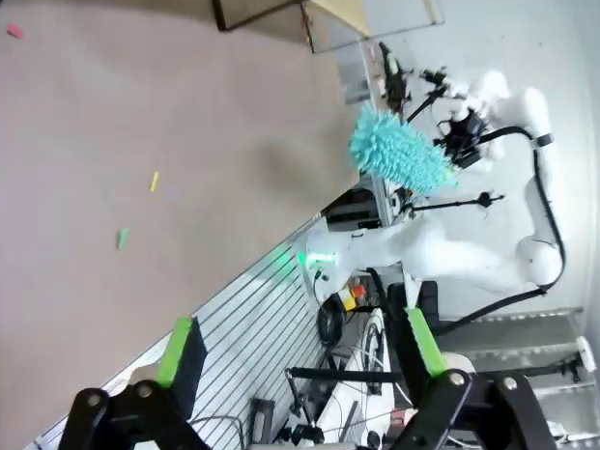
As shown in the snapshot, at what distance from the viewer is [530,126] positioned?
0.686 meters

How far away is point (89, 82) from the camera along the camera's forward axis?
32.1cm

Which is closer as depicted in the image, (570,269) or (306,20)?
(306,20)

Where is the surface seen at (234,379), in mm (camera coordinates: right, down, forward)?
(-141, 331, 692)

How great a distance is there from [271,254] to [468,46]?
3.122m

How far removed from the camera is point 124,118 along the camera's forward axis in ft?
1.200

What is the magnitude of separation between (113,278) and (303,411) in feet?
2.374

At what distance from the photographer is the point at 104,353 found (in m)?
0.314

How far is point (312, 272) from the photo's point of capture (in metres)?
1.006

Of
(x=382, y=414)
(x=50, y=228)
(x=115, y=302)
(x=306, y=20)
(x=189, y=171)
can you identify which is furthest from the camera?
(x=382, y=414)

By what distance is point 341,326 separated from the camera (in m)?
1.129

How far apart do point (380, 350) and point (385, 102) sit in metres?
1.481

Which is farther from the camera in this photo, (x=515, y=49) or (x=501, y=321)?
(x=501, y=321)

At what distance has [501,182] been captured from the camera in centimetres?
303.2

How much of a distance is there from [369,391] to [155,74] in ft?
3.813

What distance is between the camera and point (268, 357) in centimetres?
81.2

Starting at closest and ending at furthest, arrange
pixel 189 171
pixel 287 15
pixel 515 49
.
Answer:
pixel 189 171 → pixel 287 15 → pixel 515 49

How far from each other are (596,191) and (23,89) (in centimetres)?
422.0

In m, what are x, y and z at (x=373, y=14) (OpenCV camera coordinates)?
(0.733, -2.111, 3.034)

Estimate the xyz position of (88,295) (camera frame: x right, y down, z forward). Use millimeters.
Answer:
(-216, 70, 308)

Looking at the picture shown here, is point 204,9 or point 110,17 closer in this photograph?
point 110,17

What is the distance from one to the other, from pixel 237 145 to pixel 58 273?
356 mm

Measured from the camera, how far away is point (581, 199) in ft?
9.354
